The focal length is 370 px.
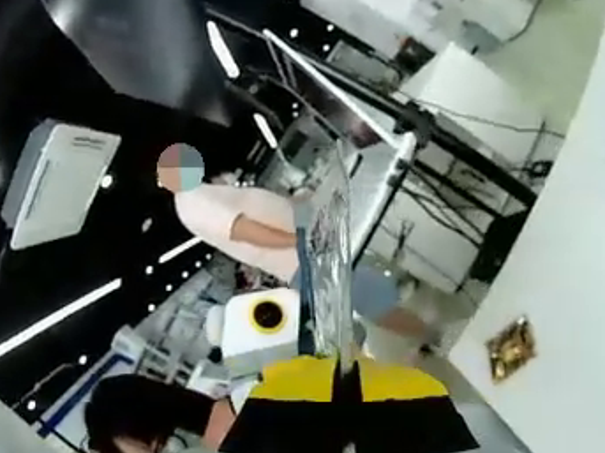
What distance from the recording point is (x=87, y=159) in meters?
2.37

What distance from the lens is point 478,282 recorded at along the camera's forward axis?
5.468ft

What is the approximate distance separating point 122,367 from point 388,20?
5253 millimetres

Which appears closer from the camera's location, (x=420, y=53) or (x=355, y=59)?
(x=420, y=53)

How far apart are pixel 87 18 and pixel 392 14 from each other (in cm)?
407.8

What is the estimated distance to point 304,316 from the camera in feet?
0.89

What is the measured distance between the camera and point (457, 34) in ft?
11.53

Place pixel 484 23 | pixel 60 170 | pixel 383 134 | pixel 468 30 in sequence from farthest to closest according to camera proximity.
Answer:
1. pixel 468 30
2. pixel 484 23
3. pixel 60 170
4. pixel 383 134

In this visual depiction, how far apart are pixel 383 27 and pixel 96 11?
4322 mm

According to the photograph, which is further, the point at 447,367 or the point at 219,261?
the point at 219,261

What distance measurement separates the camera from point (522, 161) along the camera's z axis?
1.77m

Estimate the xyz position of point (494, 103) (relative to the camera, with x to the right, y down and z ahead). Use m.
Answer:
(1.026, -0.659, 1.736)

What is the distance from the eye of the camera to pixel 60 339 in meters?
3.68

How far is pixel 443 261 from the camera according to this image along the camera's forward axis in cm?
182.3

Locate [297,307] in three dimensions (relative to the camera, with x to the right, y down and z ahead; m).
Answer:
(-0.005, 0.060, 0.274)

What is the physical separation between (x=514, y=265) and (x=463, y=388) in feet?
3.89

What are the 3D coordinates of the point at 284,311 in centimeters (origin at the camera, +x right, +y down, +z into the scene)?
(-1.4, 6.3, 27.3)

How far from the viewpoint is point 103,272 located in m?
4.00

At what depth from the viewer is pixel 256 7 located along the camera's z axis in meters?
3.95

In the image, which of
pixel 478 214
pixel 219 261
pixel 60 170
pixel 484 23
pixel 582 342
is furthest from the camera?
pixel 219 261

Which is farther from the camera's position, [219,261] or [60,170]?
[219,261]

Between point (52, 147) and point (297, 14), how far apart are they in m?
4.27

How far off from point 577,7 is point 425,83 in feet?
5.29
